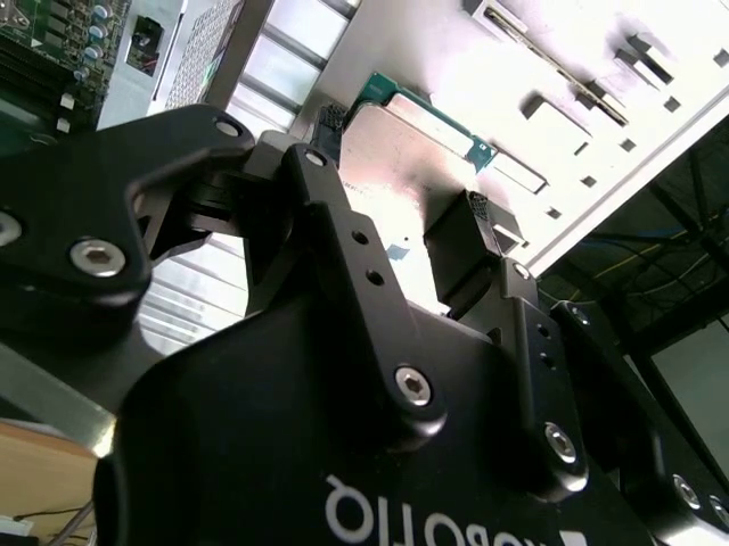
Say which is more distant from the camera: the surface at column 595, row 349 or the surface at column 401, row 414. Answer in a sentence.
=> Of the surface at column 595, row 349 and the surface at column 401, row 414, the more remote from the camera is the surface at column 595, row 349.
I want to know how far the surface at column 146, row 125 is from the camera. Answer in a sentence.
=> The distance between the lens and the surface at column 146, row 125 is 92 mm.
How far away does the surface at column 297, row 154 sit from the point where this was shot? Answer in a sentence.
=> The surface at column 297, row 154 is at a depth of 111 mm.
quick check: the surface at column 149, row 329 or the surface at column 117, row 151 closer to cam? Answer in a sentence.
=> Between the surface at column 149, row 329 and the surface at column 117, row 151, the lens is nearest to the surface at column 117, row 151.
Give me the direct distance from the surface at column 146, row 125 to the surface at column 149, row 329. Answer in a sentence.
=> Between the surface at column 146, row 125 and the surface at column 149, row 329, the distance is 471 mm.
